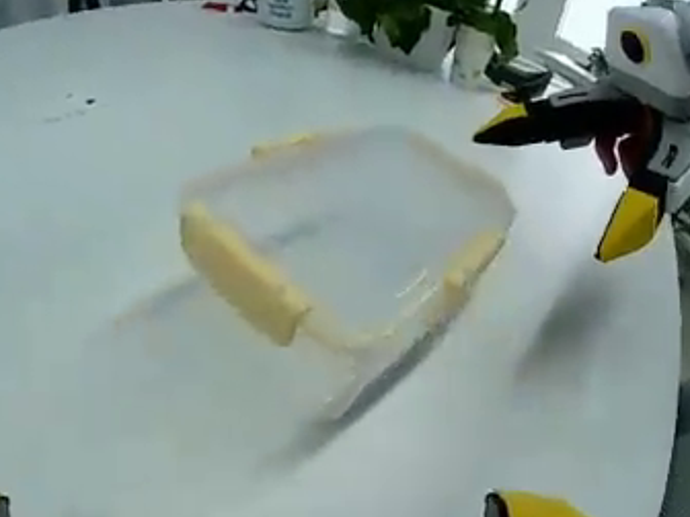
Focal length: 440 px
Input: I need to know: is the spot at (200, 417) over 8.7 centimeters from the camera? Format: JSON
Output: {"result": true}
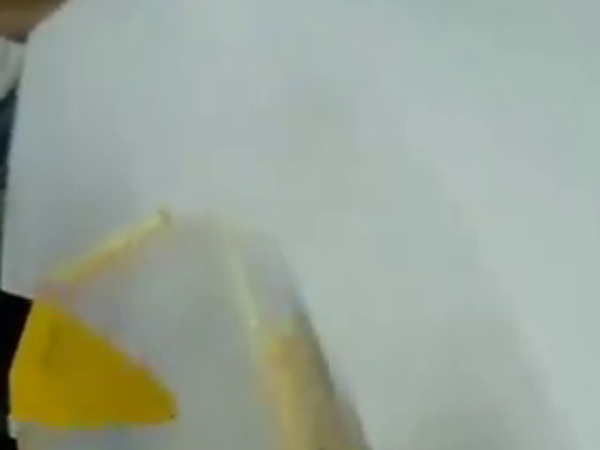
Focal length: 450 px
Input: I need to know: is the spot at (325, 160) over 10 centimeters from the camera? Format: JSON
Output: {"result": true}
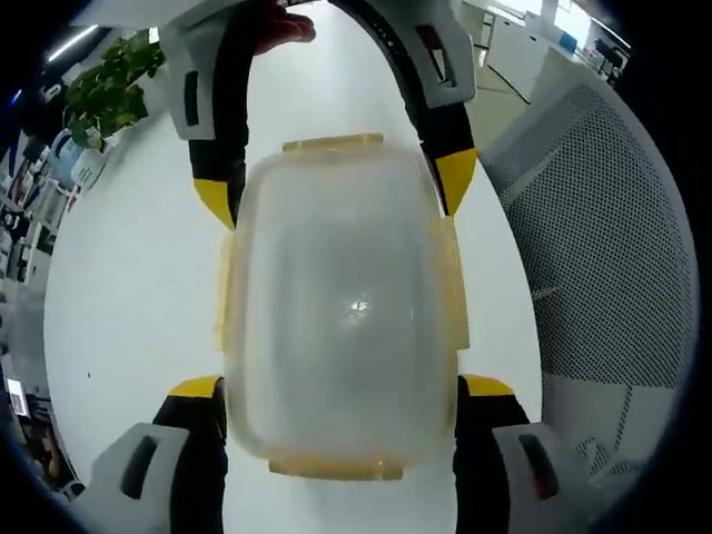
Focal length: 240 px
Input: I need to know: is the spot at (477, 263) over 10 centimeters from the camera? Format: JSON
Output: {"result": true}
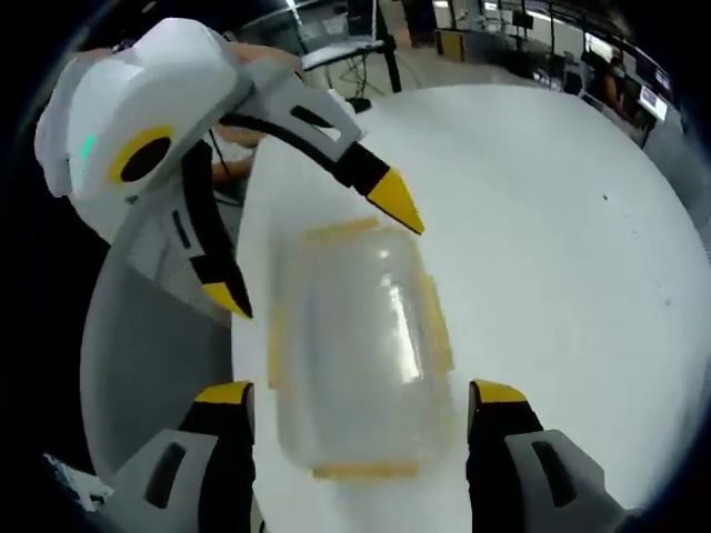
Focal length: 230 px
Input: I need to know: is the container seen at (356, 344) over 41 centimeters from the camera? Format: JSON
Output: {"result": false}
